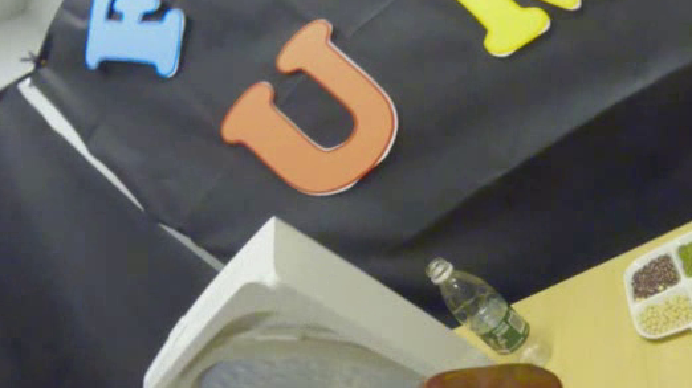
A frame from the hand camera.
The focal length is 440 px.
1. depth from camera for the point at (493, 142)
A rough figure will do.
0.66 meters
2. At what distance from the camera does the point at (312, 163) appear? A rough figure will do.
0.79 meters
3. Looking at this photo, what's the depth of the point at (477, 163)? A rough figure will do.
0.68 meters
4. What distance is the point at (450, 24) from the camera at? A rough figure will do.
0.62 meters
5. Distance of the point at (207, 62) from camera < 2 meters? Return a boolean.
true
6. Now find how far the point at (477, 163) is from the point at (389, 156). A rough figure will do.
0.15 meters
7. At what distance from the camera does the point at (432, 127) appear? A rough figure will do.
0.69 meters
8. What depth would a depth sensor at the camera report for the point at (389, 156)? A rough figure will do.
0.74 meters
